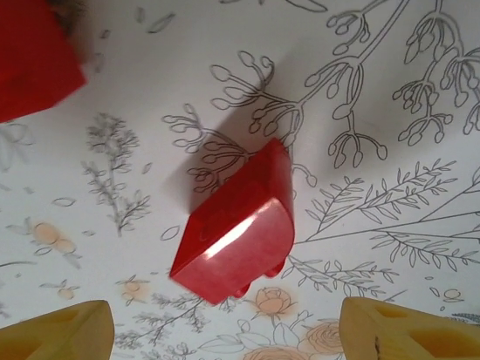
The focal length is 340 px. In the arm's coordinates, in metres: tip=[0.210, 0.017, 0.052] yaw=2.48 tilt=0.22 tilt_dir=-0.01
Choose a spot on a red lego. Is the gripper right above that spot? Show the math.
Red lego: pixel (238, 236)
Going straight down, the gripper lands at: (233, 278)
Gap right in the picture ≈ 0.001 m
Gap up in the picture ≈ 0.017 m
Picture right, in the arm's axes = (cos(yaw), sin(yaw)) = (cos(2.48), sin(2.48)) = (-0.789, 0.614)
Picture up, in the arm's axes = (-sin(yaw), cos(yaw)) = (-0.614, -0.789)
Move = gap right · picture right + gap up · picture up = 0.001 · (-0.789, 0.614) + 0.017 · (-0.614, -0.789) = (-0.011, -0.013) m
Target = tip + move = (0.210, 0.017) + (-0.011, -0.013) = (0.199, 0.004) m
Length of the move = √((-0.011)² + (-0.013)²) = 0.017 m
Lined up (within 0.02 m)? 0.017 < 0.02, so yes
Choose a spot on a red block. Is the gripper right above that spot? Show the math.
Red block: pixel (9, 64)
Going straight down, the gripper lands at: (233, 278)
Gap right in the picture ≈ -0.057 m
Gap up in the picture ≈ 0.061 m
Picture right, in the arm's axes = (cos(yaw), sin(yaw)) = (cos(2.48), sin(2.48)) = (-0.789, 0.614)
Picture up, in the arm's axes = (-sin(yaw), cos(yaw)) = (-0.614, -0.789)
Move = gap right · picture right + gap up · picture up = -0.057 · (-0.789, 0.614) + 0.061 · (-0.614, -0.789) = (0.008, -0.083) m
Target = tip + move = (0.210, 0.017) + (0.008, -0.083) = (0.218, -0.066) m
Length of the move = √(0.008² + (-0.083)²) = 0.083 m
Lined up (within 0.02 m)? 0.083 ≥ 0.02, so no
